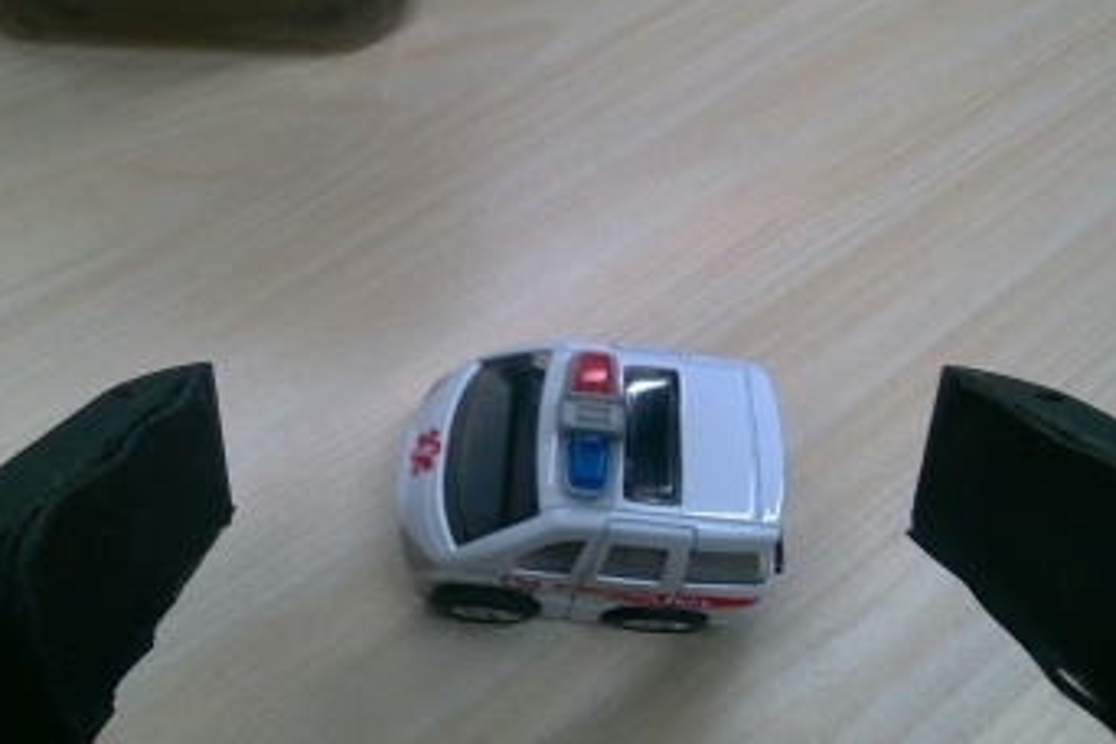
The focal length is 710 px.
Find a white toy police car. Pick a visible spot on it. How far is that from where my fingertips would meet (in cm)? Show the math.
Where the fingertips would meet: pixel (566, 399), depth ≈ 11.4 cm
White toy police car: pixel (595, 461), depth ≈ 10.2 cm
Ahead = object depth - fingertip depth = 10.2 - 11.4 = -1.2 cm
Right of the fingertips ≈ 0.3 cm
Down from the fingertips ≈ 0.8 cm
Distance = √(ahead² + right² + down²) = √((-1.2)² + 0.3² + 0.8²) = 1.5 cm
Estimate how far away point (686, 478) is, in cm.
10.4
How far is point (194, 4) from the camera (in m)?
0.19
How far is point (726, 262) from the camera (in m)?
0.17
